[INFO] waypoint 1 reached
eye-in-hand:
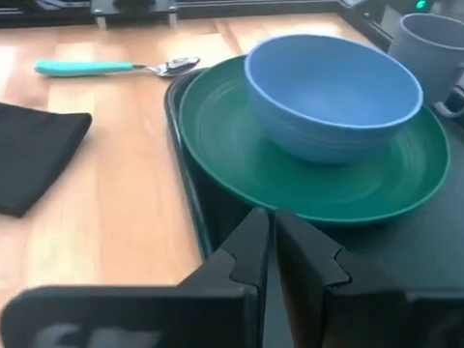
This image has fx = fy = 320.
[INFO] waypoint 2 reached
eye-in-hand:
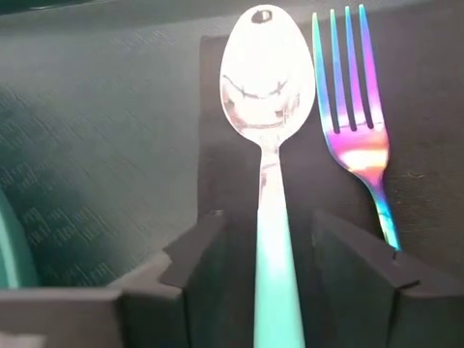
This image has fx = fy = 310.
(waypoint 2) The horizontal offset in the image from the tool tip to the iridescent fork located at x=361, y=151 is 3.4 cm to the right.
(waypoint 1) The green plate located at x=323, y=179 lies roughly 19.1 cm from the fingertips.
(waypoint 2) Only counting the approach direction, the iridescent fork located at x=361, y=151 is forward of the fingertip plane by 1.8 cm.
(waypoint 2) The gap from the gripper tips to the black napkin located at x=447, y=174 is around 6.2 cm.
